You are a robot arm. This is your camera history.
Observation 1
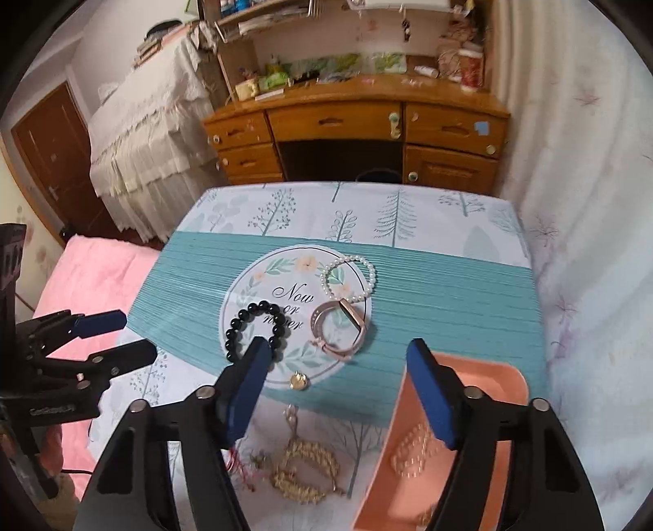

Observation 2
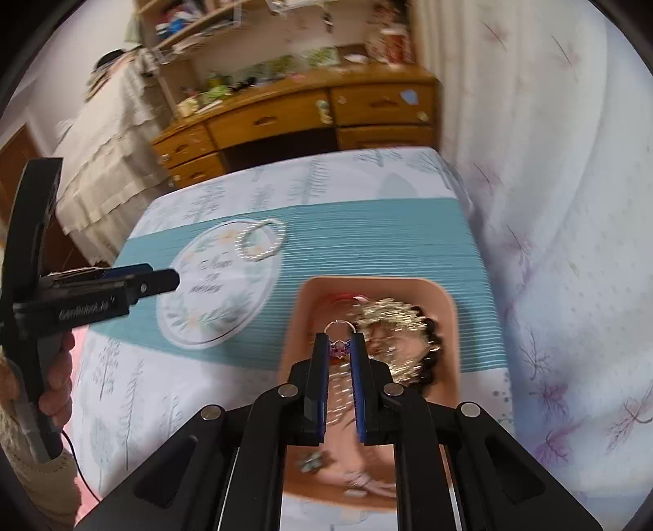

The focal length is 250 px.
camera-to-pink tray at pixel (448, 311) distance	186 millimetres.
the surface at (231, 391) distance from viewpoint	212 millimetres.
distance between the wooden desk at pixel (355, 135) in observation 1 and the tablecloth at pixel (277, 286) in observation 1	679 millimetres.
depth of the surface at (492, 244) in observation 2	434 millimetres.
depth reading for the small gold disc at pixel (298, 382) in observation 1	252 millimetres.
